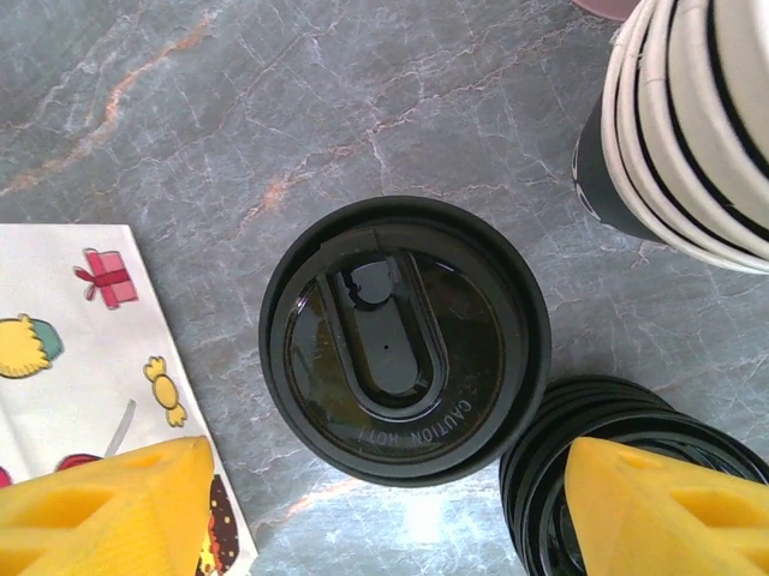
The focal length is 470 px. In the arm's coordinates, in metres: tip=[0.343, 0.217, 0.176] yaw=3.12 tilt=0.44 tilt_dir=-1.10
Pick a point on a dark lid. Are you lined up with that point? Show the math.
Dark lid: at (404, 345)
Where the gripper would land: (419, 403)
Gap right in the picture ≈ -0.004 m
Gap up in the picture ≈ 0.016 m
Picture right, in the arm's axes = (cos(yaw), sin(yaw)) = (cos(3.12), sin(3.12)) = (-1.000, 0.022)
Picture up, in the arm's axes = (-sin(yaw), cos(yaw)) = (-0.022, -1.000)
Move = gap right × picture right + gap up × picture up = -0.004 × (-1.000, 0.022) + 0.016 × (-0.022, -1.000) = (0.004, -0.016) m
Target = tip + move = (0.343, 0.217) + (0.004, -0.016) = (0.347, 0.201) m
Distance to move = √(0.004² + (-0.016)²) = 0.016 m
Lined up (within 0.02 m)? 0.016 < 0.02, so yes
